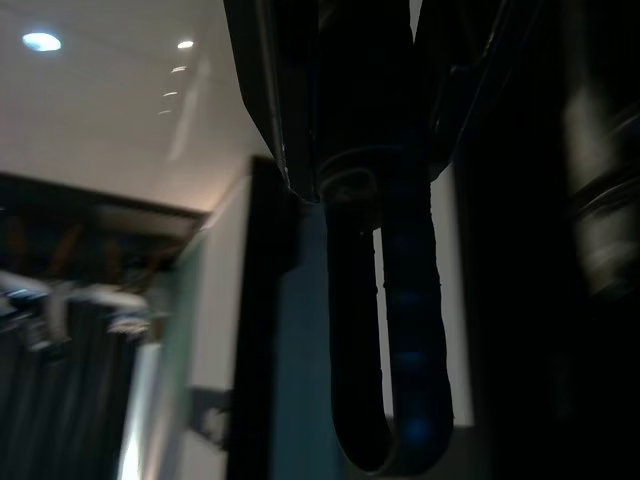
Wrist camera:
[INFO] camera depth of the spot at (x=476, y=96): 67 millimeters.
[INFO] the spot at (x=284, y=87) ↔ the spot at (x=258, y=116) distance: 9 millimeters.
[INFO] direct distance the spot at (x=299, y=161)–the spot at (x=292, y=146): 3 millimeters.
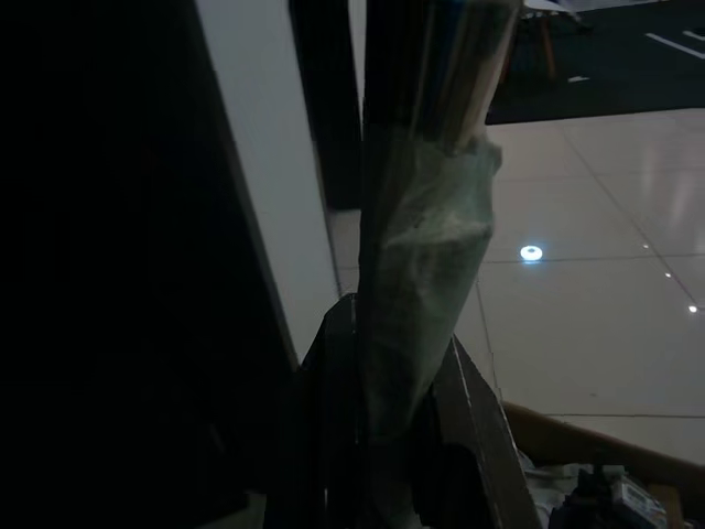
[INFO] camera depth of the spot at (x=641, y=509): 635 millimeters.
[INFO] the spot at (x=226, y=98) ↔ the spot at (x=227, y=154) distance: 52 millimeters.
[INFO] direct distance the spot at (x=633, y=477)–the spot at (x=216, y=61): 835 millimeters.
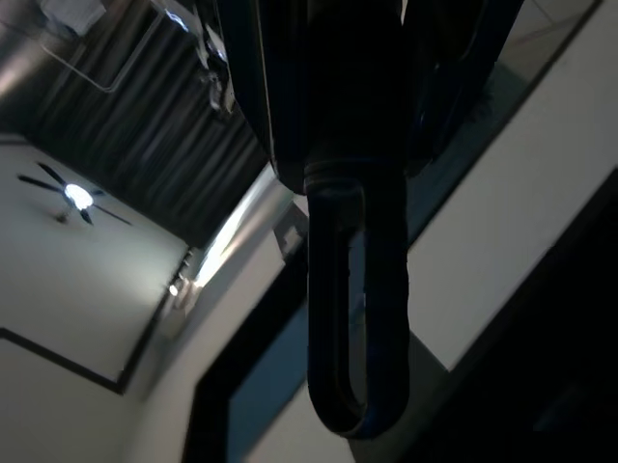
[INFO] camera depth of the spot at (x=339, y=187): 71 millimeters.
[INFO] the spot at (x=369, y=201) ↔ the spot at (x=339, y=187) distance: 6 millimeters.
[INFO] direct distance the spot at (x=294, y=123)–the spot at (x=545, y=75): 1019 millimeters.
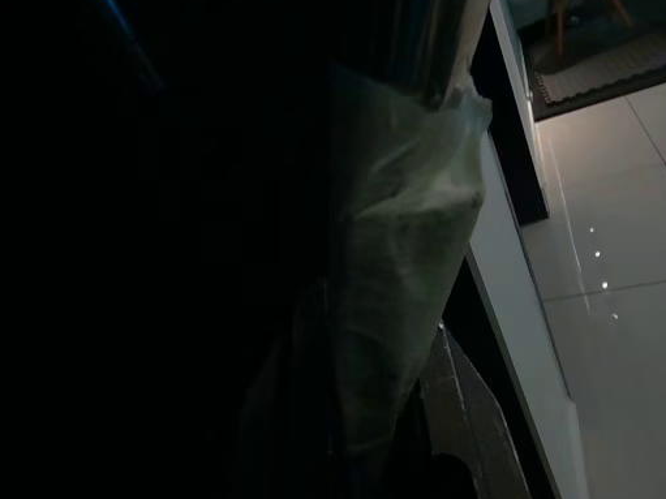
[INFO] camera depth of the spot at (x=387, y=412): 68 millimeters.
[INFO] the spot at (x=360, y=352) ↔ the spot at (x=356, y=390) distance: 6 millimeters.
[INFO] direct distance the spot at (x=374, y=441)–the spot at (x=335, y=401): 8 millimeters.
